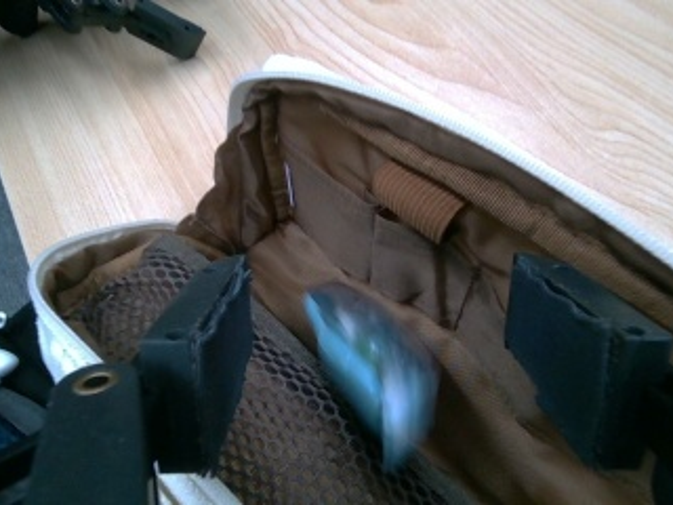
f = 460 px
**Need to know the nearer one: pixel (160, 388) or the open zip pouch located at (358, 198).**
Pixel (160, 388).

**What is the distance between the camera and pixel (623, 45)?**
Roughly 0.247 m.

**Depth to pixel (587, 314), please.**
Roughly 0.071 m.

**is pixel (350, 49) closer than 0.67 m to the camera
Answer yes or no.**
Yes.

